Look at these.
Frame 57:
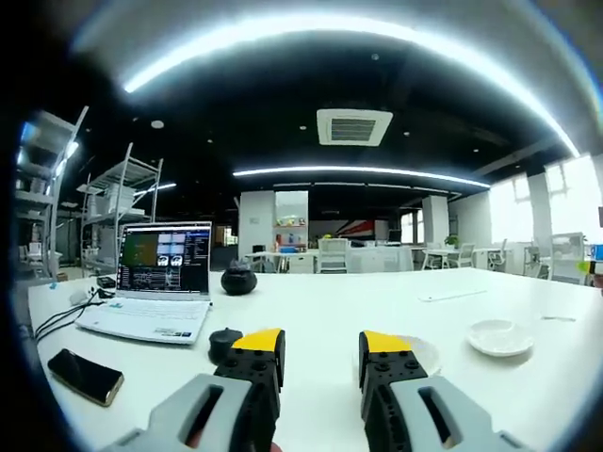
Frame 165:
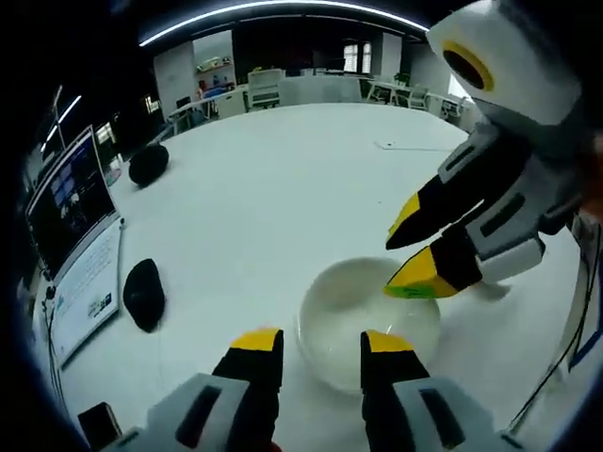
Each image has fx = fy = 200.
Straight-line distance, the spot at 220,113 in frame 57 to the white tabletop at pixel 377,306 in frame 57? 274cm
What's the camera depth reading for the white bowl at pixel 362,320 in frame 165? 16cm
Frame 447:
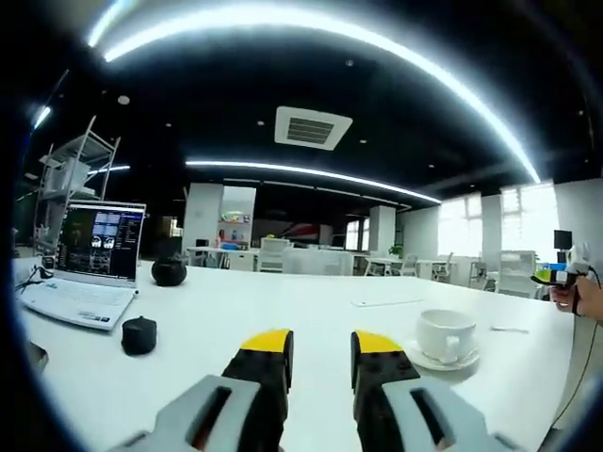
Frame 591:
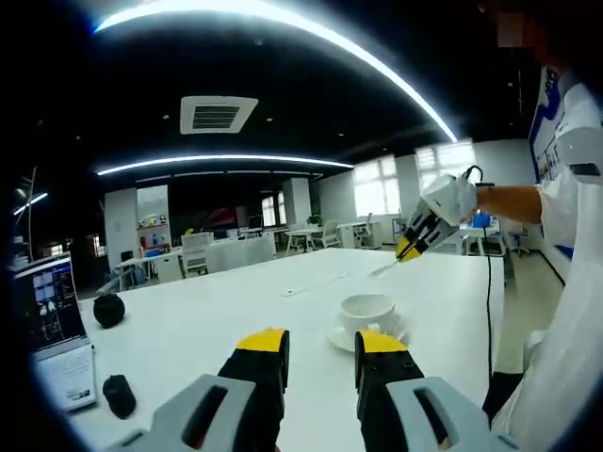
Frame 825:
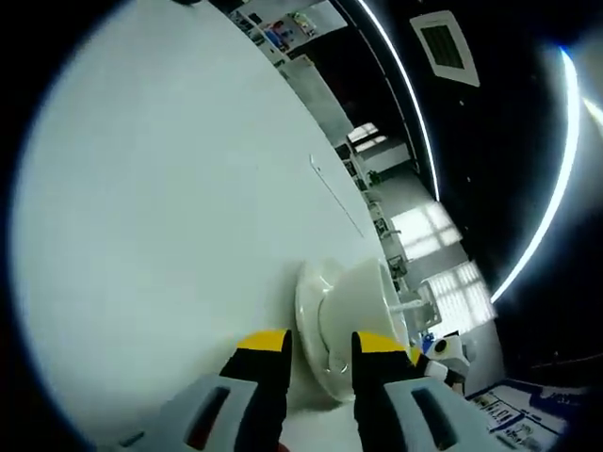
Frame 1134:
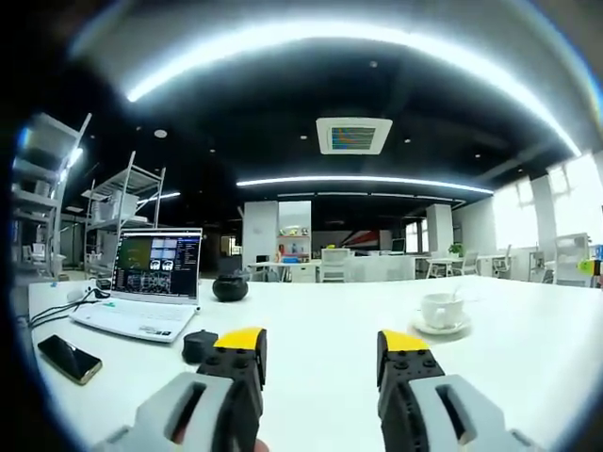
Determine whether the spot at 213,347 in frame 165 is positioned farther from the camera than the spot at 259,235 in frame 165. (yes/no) no
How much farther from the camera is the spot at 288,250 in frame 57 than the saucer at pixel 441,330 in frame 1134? 354cm
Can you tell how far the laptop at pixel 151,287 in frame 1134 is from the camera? 43cm
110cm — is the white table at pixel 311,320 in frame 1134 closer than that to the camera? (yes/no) yes
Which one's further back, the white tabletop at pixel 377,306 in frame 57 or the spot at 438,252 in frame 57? the spot at 438,252 in frame 57
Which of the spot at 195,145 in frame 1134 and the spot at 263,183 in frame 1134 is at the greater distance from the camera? the spot at 263,183 in frame 1134
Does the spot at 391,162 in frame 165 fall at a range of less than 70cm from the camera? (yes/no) yes
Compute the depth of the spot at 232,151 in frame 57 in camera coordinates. 301cm
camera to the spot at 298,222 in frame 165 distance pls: 26cm
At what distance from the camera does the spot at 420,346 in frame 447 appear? 25cm
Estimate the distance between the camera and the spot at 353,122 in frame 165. 57cm
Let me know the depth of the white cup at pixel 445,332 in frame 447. 21cm
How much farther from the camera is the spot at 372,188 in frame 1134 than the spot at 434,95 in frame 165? 212cm
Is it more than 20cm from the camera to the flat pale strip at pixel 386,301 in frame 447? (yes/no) yes
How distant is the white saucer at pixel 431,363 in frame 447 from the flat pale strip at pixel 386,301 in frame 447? 41cm
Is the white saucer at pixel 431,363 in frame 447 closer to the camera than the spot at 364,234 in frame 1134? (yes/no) yes
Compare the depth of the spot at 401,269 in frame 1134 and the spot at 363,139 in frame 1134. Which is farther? the spot at 363,139 in frame 1134
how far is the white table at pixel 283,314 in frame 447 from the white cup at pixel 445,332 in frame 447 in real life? 35cm
